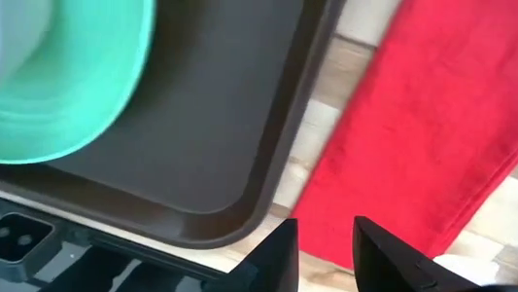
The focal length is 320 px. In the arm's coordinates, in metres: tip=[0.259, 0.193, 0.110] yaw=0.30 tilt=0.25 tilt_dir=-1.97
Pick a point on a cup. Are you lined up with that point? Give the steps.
Cup: at (12, 19)
Spot straight below the gripper: (338, 115)
Offset right in the picture: about -0.155 m
Offset up in the picture: about 0.058 m
Picture right, in the arm's axes = (cos(yaw), sin(yaw)) = (cos(0.30), sin(0.30)) = (0.955, 0.296)
Picture up, in the arm's axes = (-sin(yaw), cos(yaw)) = (-0.296, 0.955)
Move = offset right * picture right + offset up * picture up = -0.155 * (0.955, 0.296) + 0.058 * (-0.296, 0.955) = (-0.165, 0.010) m
Goal = tip + move = (0.259, 0.193) + (-0.165, 0.010) = (0.094, 0.203) m
Distance to move = sqrt((-0.165)^2 + 0.010^2) = 0.165 m
Lined up (within 0.02 m)? 0.165 >= 0.02, so no
